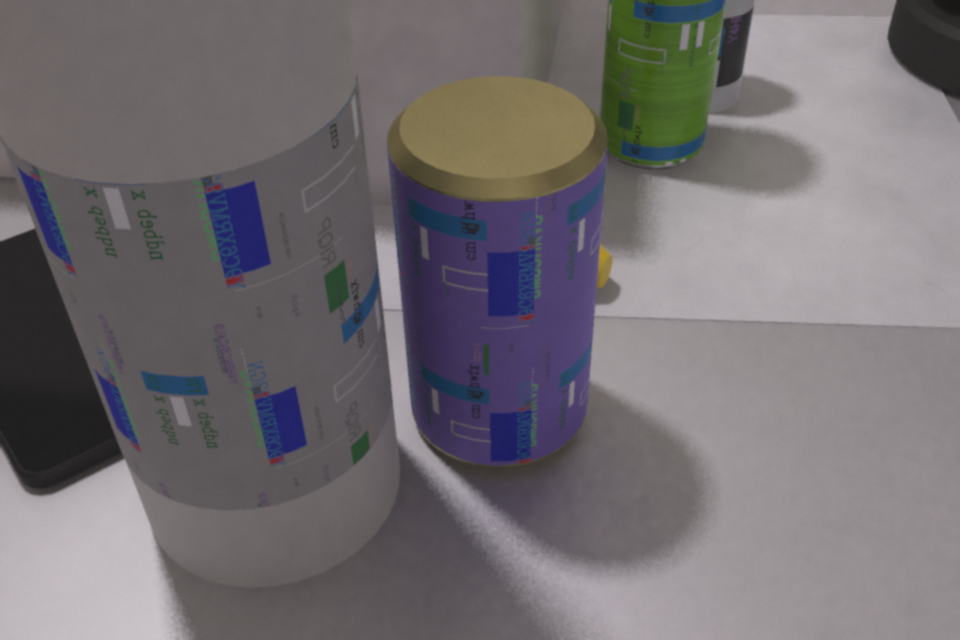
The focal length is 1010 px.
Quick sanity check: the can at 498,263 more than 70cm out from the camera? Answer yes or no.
no

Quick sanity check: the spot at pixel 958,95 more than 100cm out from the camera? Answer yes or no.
no

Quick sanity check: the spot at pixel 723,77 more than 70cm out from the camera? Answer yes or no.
no

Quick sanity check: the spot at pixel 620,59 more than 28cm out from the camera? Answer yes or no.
yes

